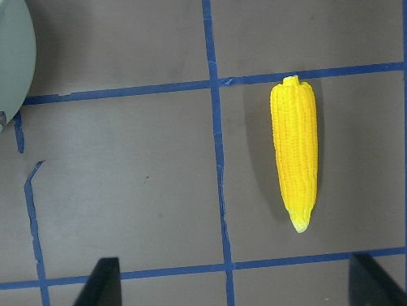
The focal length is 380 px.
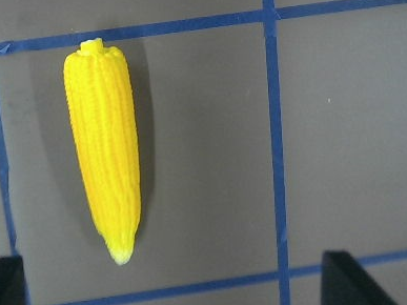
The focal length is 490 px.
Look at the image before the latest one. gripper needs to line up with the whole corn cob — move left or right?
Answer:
right
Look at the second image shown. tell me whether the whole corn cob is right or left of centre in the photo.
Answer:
left
